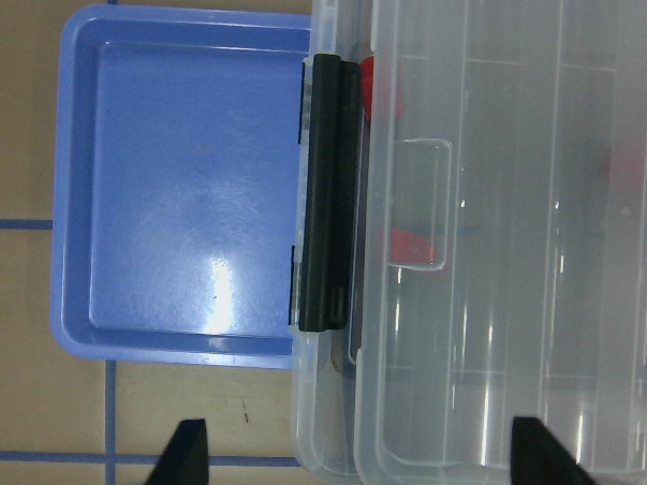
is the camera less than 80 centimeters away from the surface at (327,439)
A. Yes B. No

A.

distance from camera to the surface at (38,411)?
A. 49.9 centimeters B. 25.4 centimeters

A.

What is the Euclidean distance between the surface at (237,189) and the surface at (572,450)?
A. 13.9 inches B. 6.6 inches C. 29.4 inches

A.

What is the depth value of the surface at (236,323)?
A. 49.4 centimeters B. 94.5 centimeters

A.

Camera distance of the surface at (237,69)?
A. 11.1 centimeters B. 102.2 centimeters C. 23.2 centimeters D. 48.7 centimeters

D.

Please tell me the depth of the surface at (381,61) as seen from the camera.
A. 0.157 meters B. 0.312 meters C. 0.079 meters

B.

